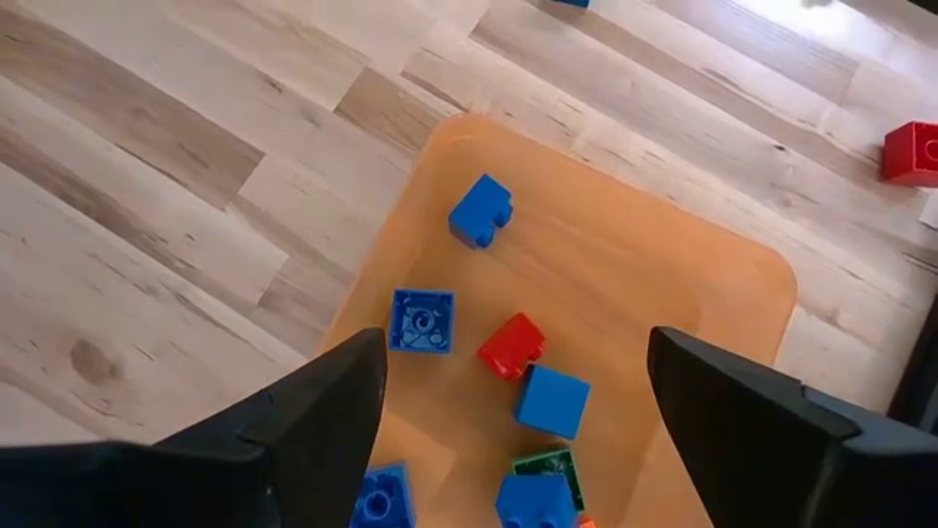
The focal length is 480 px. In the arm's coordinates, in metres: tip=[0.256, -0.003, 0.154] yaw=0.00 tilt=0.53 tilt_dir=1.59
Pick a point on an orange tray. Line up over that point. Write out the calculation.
Orange tray: pixel (704, 279)
Spot straight below the gripper: (501, 348)
Error right in the image ≈ 0.124 m
Error up in the image ≈ 0.043 m
Image right, in the arm's axes = (cos(yaw), sin(yaw)) = (cos(0.00), sin(0.00)) = (1.000, 0.000)
Image up, in the arm's axes = (-sin(yaw), cos(yaw)) = (0.000, 1.000)
Move = error right × image right + error up × image up = 0.124 × (1.000, 0.000) + 0.043 × (0.000, 1.000) = (0.124, 0.043) m
New position = tip + move = (0.256, -0.003) + (0.124, 0.043) = (0.380, 0.040) m
Distance to move = √(0.124² + 0.043²) = 0.131 m
Lined up before the move (within 0.02 m)? 0.131 ≥ 0.02, so no
